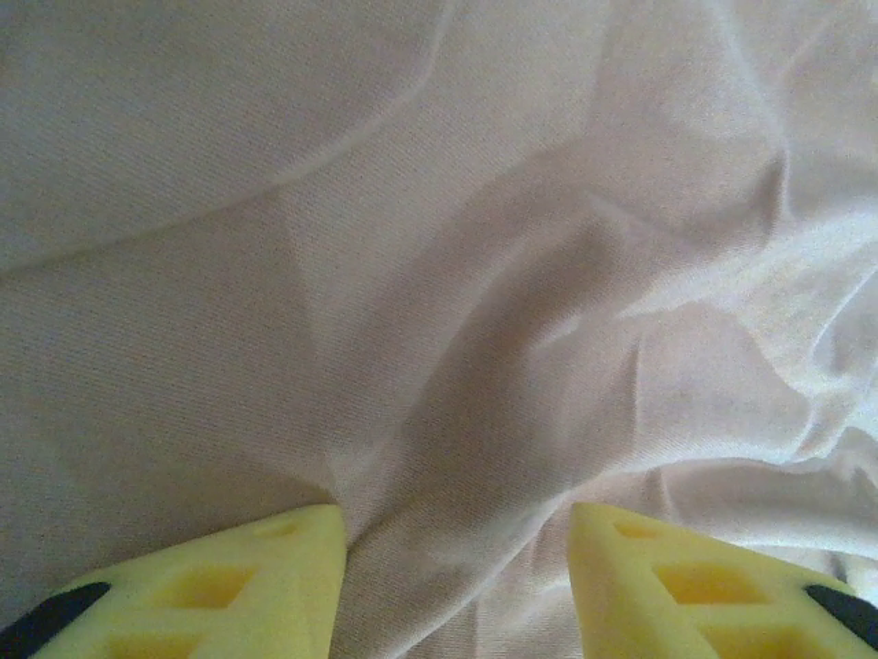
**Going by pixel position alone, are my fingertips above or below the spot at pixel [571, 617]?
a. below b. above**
b.

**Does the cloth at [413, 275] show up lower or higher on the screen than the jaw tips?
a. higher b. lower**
a.

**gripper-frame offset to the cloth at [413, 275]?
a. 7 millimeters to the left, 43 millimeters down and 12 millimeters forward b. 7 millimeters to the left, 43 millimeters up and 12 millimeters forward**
b.

